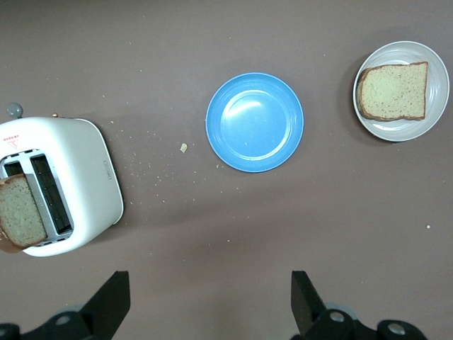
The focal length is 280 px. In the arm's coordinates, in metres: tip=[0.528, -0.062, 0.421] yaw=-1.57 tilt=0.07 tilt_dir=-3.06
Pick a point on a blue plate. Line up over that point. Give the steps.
Blue plate: pixel (255, 113)
Spot straight below the gripper: (222, 169)
Gap right in the picture ≈ 0.071 m
Gap up in the picture ≈ 0.117 m
Picture right, in the arm's axes = (cos(yaw), sin(yaw)) = (cos(-1.57), sin(-1.57)) = (0.001, -1.000)
Picture up, in the arm's axes = (-sin(yaw), cos(yaw)) = (1.000, 0.001)
Move = gap right × picture right + gap up × picture up = 0.071 × (0.001, -1.000) + 0.117 × (1.000, 0.001) = (0.117, -0.071) m
New position = tip + move = (0.528, -0.062) + (0.117, -0.071) = (0.645, -0.133) m
Length of the move = √(0.117² + (-0.071)²) = 0.137 m
Lined up before the move (within 0.02 m)? 0.137 ≥ 0.02, so no
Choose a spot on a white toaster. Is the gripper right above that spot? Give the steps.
White toaster: pixel (61, 156)
Spot straight below the gripper: (222, 169)
Gap right in the picture ≈ -0.245 m
Gap up in the picture ≈ 0.050 m
Picture right, in the arm's axes = (cos(yaw), sin(yaw)) = (cos(-1.57), sin(-1.57)) = (0.001, -1.000)
Picture up, in the arm's axes = (-sin(yaw), cos(yaw)) = (1.000, 0.001)
Move = gap right × picture right + gap up × picture up = -0.245 × (0.001, -1.000) + 0.050 × (1.000, 0.001) = (0.050, 0.245) m
New position = tip + move = (0.528, -0.062) + (0.050, 0.245) = (0.578, 0.183) m
Length of the move = √(0.050² + 0.245²) = 0.250 m
Lined up (within 0.02 m)? 0.250 ≥ 0.02, so no
